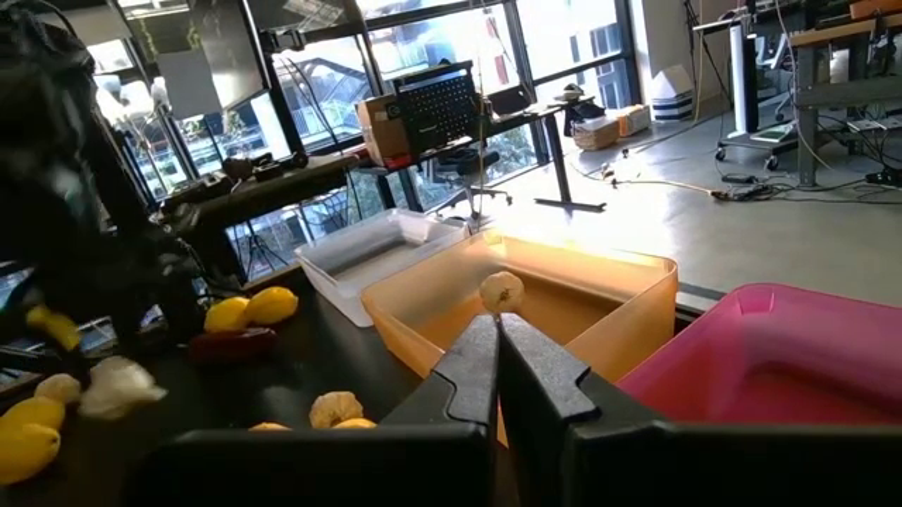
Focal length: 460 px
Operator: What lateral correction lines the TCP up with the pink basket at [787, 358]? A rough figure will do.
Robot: Looks like 0.20m to the right.
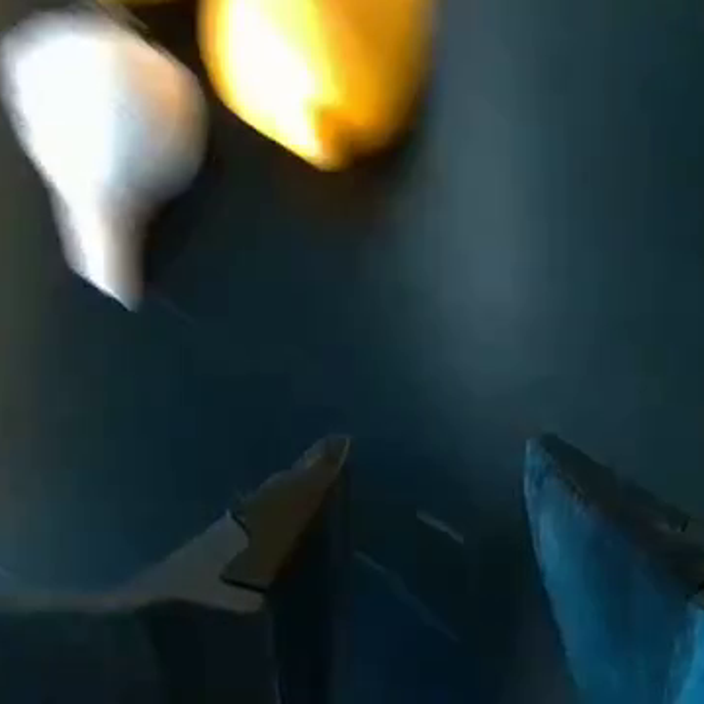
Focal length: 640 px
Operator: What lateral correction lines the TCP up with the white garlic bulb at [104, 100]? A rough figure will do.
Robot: Looks like 0.08m to the left.
